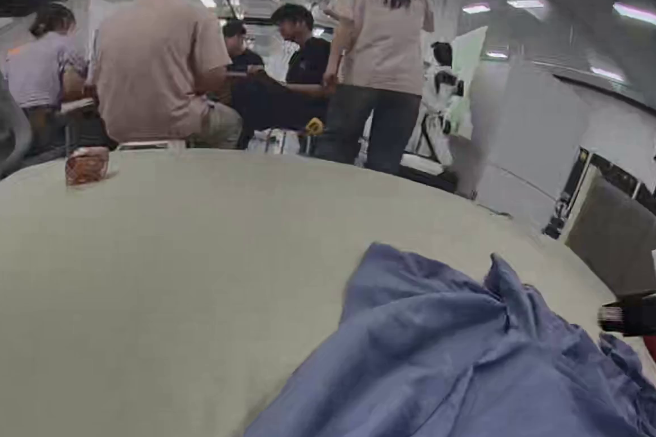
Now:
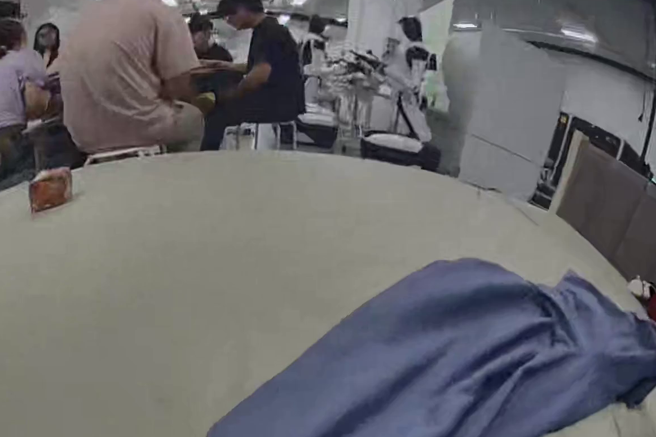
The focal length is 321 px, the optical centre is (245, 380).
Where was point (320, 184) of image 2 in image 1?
[341, 189]
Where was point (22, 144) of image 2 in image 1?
[55, 124]
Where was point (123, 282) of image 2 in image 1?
[157, 250]
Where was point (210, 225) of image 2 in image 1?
[239, 213]
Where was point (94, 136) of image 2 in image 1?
[126, 125]
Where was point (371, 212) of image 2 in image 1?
[387, 219]
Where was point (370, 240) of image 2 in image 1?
[385, 242]
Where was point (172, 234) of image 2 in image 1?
[204, 216]
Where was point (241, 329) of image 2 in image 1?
[265, 297]
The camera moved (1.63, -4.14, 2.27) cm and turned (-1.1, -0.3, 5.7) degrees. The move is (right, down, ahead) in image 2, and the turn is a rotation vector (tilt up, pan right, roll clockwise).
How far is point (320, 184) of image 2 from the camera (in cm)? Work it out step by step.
Match in image 1: (341, 189)
Lens distortion: too large to triangulate
Estimated depth ≈ 53.0 cm
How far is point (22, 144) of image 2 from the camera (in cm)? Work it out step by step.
Match in image 1: (55, 124)
Lens distortion: too large to triangulate
Estimated depth ≈ 88.4 cm
